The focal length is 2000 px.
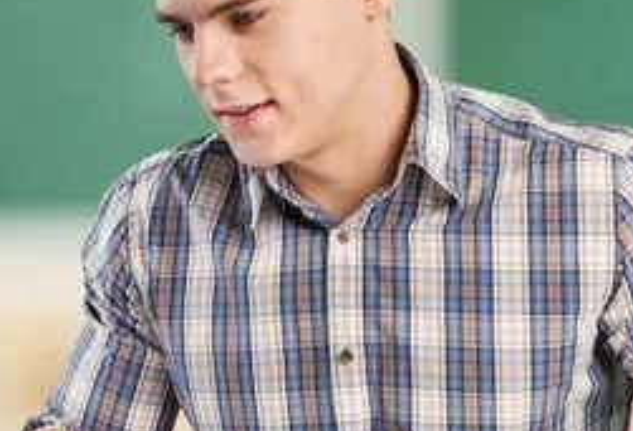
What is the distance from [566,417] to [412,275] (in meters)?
0.19

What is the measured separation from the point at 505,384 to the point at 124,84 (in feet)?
7.11

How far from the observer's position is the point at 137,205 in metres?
1.86

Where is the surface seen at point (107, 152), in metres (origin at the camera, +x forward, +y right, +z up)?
(3.81, -0.40, 0.12)

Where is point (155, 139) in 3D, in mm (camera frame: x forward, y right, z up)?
(3835, -310, 146)

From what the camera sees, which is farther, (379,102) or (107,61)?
(107,61)

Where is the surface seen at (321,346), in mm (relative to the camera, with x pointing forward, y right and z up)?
(1766, 4, -115)

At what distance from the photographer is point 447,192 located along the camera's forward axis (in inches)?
69.7

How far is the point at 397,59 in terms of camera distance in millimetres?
1851

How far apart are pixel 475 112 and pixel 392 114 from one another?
3.1 inches

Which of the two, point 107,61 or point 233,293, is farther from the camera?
point 107,61

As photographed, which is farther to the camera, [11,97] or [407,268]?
[11,97]

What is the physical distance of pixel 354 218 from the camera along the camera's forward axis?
1.77 metres

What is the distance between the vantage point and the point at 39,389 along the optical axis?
385cm

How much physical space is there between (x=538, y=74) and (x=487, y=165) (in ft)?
7.02

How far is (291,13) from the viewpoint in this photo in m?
1.73

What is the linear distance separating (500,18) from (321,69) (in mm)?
2203

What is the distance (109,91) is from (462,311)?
2146mm

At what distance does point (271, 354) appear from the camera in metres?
1.78

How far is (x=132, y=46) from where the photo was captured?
12.5ft

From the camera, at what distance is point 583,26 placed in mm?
3898
